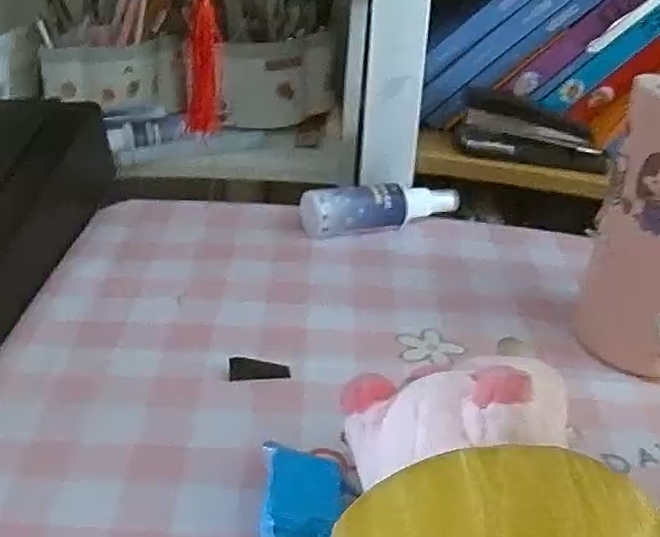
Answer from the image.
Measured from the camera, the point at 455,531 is 122 mm away.
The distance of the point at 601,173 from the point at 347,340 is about 315 mm.
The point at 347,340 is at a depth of 429 mm.
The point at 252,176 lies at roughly 656 mm from the camera.
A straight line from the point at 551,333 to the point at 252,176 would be 309 mm long.
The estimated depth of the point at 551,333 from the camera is 455 mm.
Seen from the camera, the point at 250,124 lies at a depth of 730 mm.
